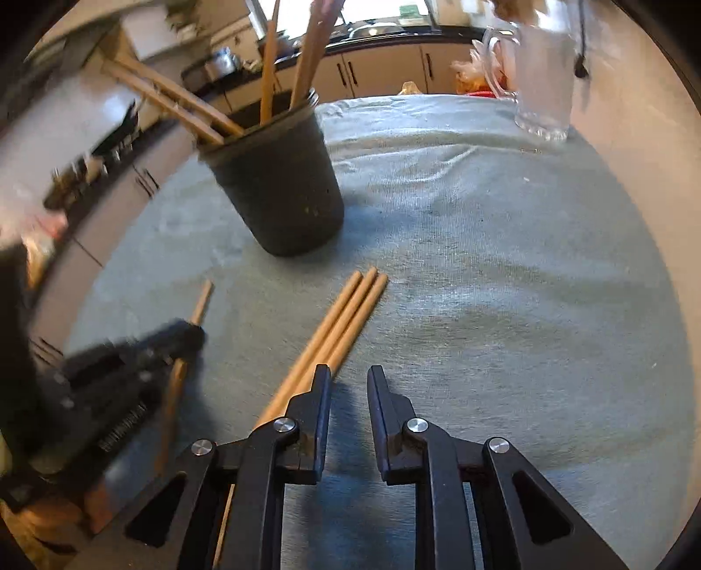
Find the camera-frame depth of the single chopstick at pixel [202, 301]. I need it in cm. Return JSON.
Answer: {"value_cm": 19.0}
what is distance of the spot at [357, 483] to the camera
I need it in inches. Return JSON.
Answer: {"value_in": 4.1}
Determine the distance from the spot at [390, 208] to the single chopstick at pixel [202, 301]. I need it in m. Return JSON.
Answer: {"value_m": 0.161}
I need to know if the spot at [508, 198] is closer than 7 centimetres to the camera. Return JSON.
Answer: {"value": false}
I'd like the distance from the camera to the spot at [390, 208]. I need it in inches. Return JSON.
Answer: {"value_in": 7.6}
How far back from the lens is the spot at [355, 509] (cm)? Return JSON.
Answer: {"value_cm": 9.8}
